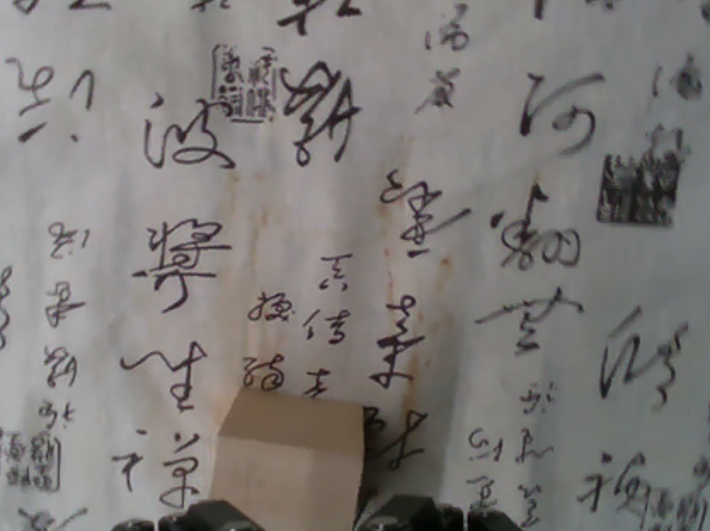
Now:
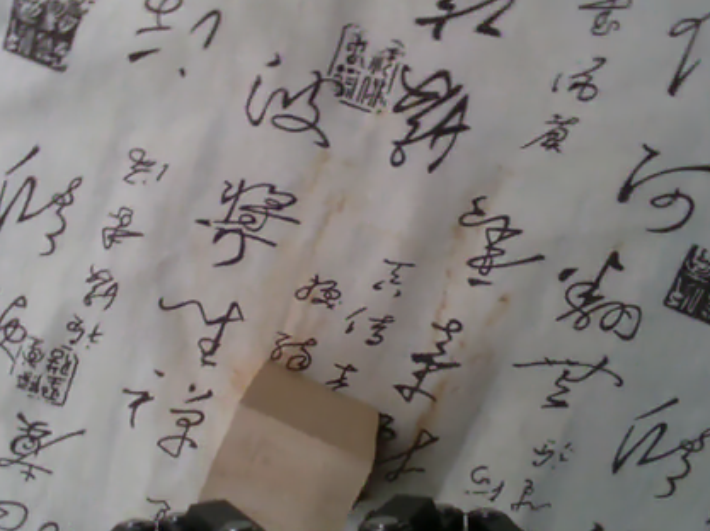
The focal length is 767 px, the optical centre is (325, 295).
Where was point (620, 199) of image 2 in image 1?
[523, 133]
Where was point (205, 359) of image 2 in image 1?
[181, 405]
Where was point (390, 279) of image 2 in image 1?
[333, 275]
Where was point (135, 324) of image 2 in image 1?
[103, 391]
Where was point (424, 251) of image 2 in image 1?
[357, 238]
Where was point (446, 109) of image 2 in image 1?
[334, 98]
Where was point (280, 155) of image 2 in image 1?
[192, 189]
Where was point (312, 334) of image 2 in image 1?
[276, 350]
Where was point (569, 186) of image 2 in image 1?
[472, 135]
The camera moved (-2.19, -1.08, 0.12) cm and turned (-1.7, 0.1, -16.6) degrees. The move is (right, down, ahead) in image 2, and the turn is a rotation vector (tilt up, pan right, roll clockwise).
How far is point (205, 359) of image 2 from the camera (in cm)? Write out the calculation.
Match in image 1: (181, 405)
Lens distortion: small
With the camera's turn undone = (181, 405) rotated by (1.7, -0.1, 16.6) degrees = (158, 337)
Shift in x = 158 - 205 = -47 px
Pixels from centre = 158 - 325 = -167 px
Depth = (focal length * move right - pixels from centre * move ahead) / shift = (767 * (-2.19) - (-167) * 0.12) / (-47) = (-1679.73 - (-20.04)) / (-47) = -1659.69 / (-47) = 35.3 cm
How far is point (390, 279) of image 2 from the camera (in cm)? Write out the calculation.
Match in image 1: (333, 275)
Lens distortion: small
With the camera's turn undone = (333, 275) rotated by (1.7, -0.1, 16.6) degrees = (340, 255)
Shift in x = 340 - 390 = -50 px
Pixels from centre = 340 - 325 = 15 px
Depth = (focal length * move right - pixels from centre * move ahead) / shift = (767 * (-2.19) - 15 * 0.12) / (-50) = (-1679.73 - 1.8) / (-50) = -1681.53 / (-50) = 33.6 cm
